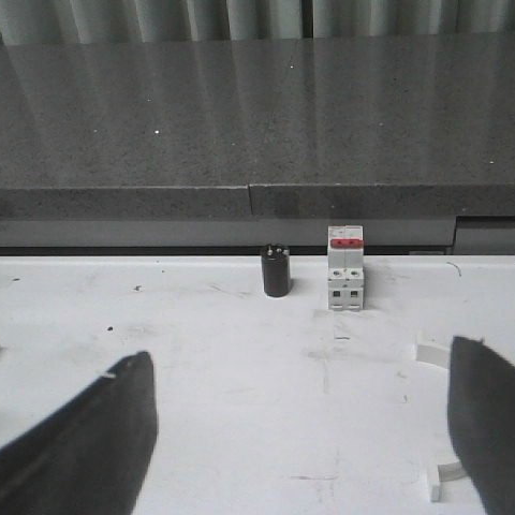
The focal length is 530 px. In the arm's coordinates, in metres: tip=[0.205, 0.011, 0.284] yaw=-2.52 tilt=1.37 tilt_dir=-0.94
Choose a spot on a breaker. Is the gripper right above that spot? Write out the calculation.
Breaker: at (346, 240)
Where the gripper would land: below the image
Gap right in the image ≈ 0.033 m
Gap up in the image ≈ 0.358 m
Image right, in the arm's axes = (cos(yaw), sin(yaw)) = (cos(-2.52), sin(-2.52)) = (-0.813, -0.582)
Image up, in the arm's axes = (-sin(yaw), cos(yaw)) = (0.582, -0.813)
Move = gap right × image right + gap up × image up = 0.033 × (-0.813, -0.582) + 0.358 × (0.582, -0.813) = (0.182, -0.310) m
Target = tip + move = (0.205, 0.011) + (0.182, -0.310) = (0.387, -0.299) m
Distance to move = √(0.182² + (-0.310)²) = 0.359 m
Lined up (within 0.02 m)? 0.359 ≥ 0.02, so no
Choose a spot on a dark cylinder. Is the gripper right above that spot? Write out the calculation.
Dark cylinder: at (274, 254)
Where the gripper would land: below the image
Gap right in the image ≈ -0.041 m
Gap up in the image ≈ 0.371 m
Image right, in the arm's axes = (cos(yaw), sin(yaw)) = (cos(-2.52), sin(-2.52)) = (-0.813, -0.582)
Image up, in the arm's axes = (-sin(yaw), cos(yaw)) = (0.582, -0.813)
Move = gap right × image right + gap up × image up = -0.041 × (-0.813, -0.582) + 0.371 × (0.582, -0.813) = (0.249, -0.278) m
Target = tip + move = (0.205, 0.011) + (0.249, -0.278) = (0.454, -0.267) m
Distance to move = √(0.249² + (-0.278)²) = 0.373 m
Lined up (within 0.02 m)? 0.373 ≥ 0.02, so no
